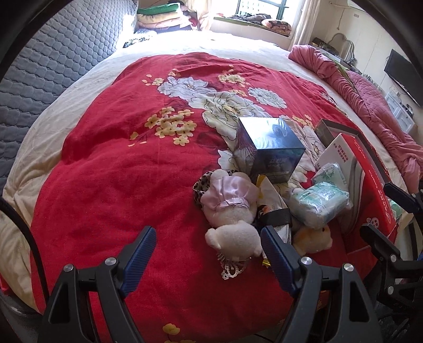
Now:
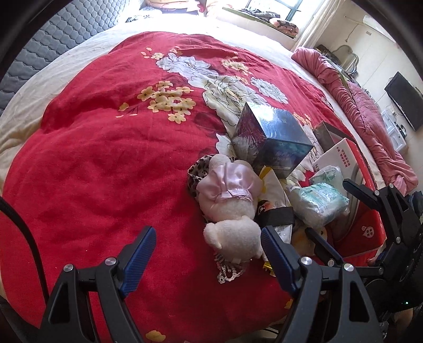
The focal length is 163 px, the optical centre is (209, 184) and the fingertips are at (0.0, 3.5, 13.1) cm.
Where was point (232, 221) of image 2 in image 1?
[230, 226]
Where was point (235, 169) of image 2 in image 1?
[231, 181]
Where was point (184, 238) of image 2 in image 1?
[194, 243]
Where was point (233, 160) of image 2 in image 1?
[232, 172]
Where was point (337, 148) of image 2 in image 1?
[334, 145]
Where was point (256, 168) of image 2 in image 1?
[254, 177]
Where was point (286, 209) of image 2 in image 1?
[282, 211]
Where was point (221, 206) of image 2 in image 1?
[221, 214]
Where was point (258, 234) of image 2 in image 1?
[255, 235]
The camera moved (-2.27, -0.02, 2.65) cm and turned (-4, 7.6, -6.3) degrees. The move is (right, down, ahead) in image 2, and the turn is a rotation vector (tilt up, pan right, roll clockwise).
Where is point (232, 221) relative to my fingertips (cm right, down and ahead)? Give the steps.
Same point in image 1: (230, 226)
Lens distortion: small
With the camera's turn undone = (230, 226) rotated by (4, -7.6, 6.3) degrees = (204, 215)
Parallax in x = 204 - 232 = -28 px
Pixels from centre = 204 - 209 = -5 px
Depth = (focal length * move right - pixels from centre * move ahead) / parallax = (163 * (-2.27) - (-5) * 2.65) / (-28) = (-370.01 - (-13.25)) / (-28) = -356.76 / (-28) = 12.7 cm
Right of the camera = (x - centre x) * depth / focal length = (232 - 209) * 12.7 / 163 = 1.8 cm
Down from the camera = (y - centre y) * depth / focal length = (221 - 184) * 12.7 / 163 = 2.9 cm
Offset = (right, down, depth) - fingertips = (1.8, 2.9, 12.7) - (0.0, 3.5, 13.1) = (1.8, -0.6, -0.4) cm
If I closed now, would that point be between the fingertips? yes
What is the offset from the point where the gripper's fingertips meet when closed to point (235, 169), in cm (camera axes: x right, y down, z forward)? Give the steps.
Same point in image 1: (231, 181)
Lens distortion: small
With the camera's turn undone = (231, 181) rotated by (4, -7.6, 6.3) degrees = (210, 171)
Parallax in x = 210 - 235 = -25 px
Pixels from centre = 210 - 209 = 1 px
Depth = (focal length * move right - pixels from centre * move ahead) / parallax = (163 * (-2.27) - 1 * 2.65) / (-25) = (-370.01 - 2.65) / (-25) = -372.66 / (-25) = 14.9 cm
Right of the camera = (x - centre x) * depth / focal length = (235 - 209) * 14.9 / 163 = 2.4 cm
Down from the camera = (y - centre y) * depth / focal length = (169 - 184) * 14.9 / 163 = -1.4 cm
Offset = (right, down, depth) - fingertips = (2.4, -1.4, 14.9) - (0.0, 3.5, 13.1) = (2.4, -4.9, 1.8) cm
If I closed now, would that point be between the fingertips? no
